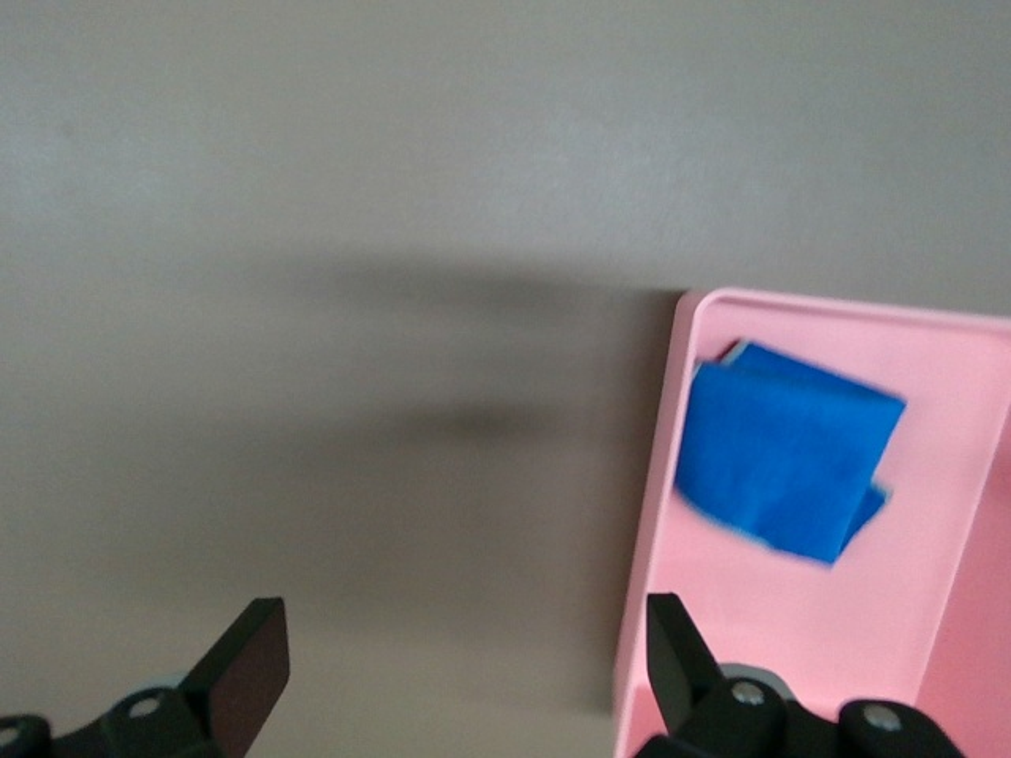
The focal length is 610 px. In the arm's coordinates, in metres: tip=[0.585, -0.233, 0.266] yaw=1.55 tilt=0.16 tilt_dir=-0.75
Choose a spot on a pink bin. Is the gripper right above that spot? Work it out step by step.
Pink bin: at (904, 622)
Spot straight below the gripper: (531, 377)
Offset right in the image ≈ 0.275 m
Offset up in the image ≈ -0.181 m
Image right, in the arm's axes = (cos(yaw), sin(yaw)) = (cos(1.55), sin(1.55)) = (0.021, 1.000)
Image up, in the arm's axes = (-sin(yaw), cos(yaw)) = (-1.000, 0.021)
Move = offset right * image right + offset up * image up = 0.275 * (0.021, 1.000) + (-0.181) * (-1.000, 0.021) = (0.187, 0.271) m
Goal = tip + move = (0.585, -0.233) + (0.187, 0.271) = (0.772, 0.038) m
Distance to move = sqrt(0.187^2 + 0.271^2) = 0.329 m
Lined up (within 0.02 m)? 0.329 >= 0.02, so no
